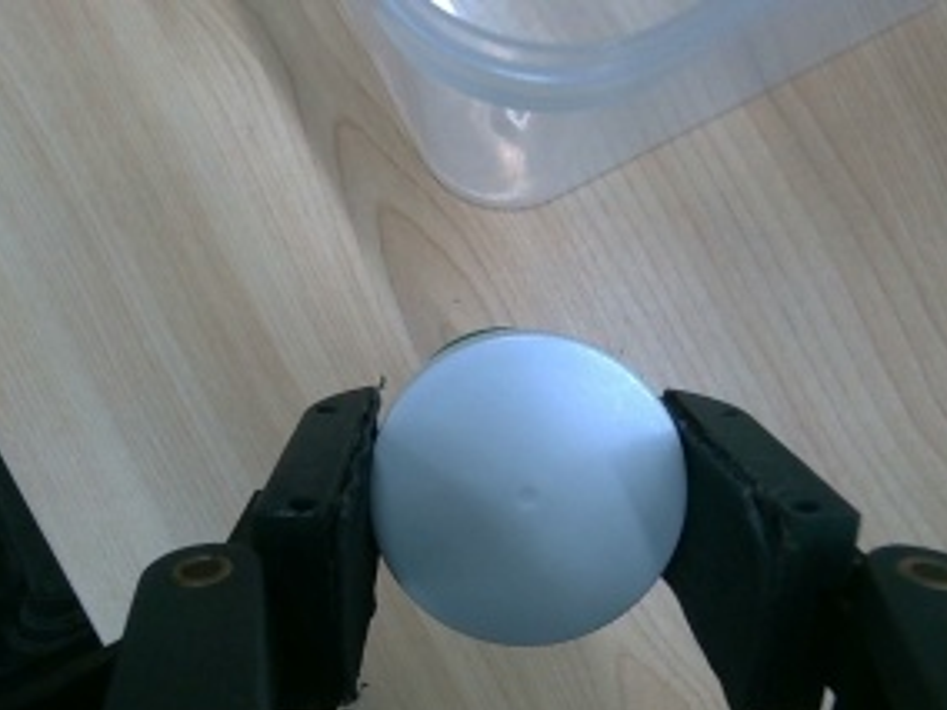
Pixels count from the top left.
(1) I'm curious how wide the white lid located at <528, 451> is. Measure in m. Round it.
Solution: 0.04 meters
